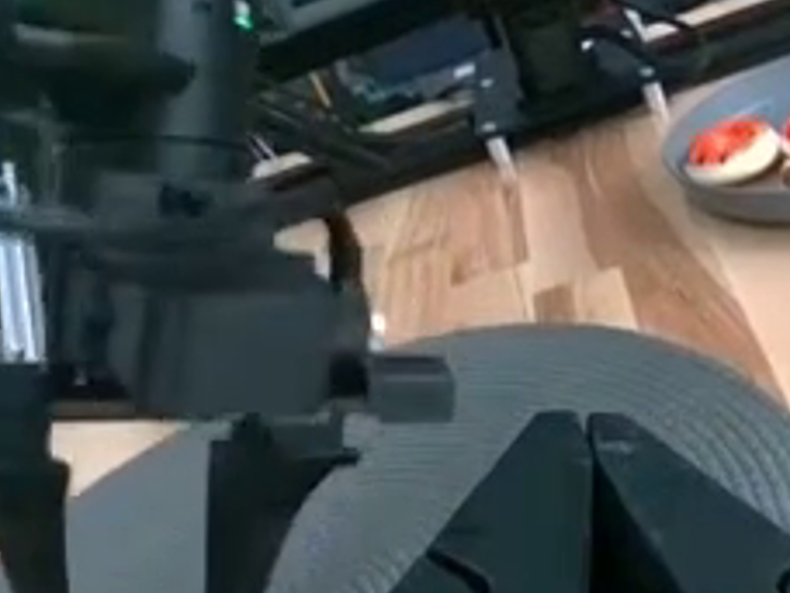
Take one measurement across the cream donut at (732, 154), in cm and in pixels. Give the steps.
Real size ≈ 4.9 cm
Edges: (687, 175), (774, 131)
Apparent size = √((774 − 687)² + (175 − 131)²) = 97 px
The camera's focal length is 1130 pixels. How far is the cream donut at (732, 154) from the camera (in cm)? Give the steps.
Distance from the camera = focal length × real size ÷ apparent size = 1130 × 4.9 ÷ 97 = 57.1 cm
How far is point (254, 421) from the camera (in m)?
0.334
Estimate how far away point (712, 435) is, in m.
0.392
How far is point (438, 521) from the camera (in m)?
0.401
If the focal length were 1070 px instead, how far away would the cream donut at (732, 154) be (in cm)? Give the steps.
Distance from the camera = focal length × real size ÷ apparent size = 1070 × 4.9 ÷ 97 = 54.1 cm
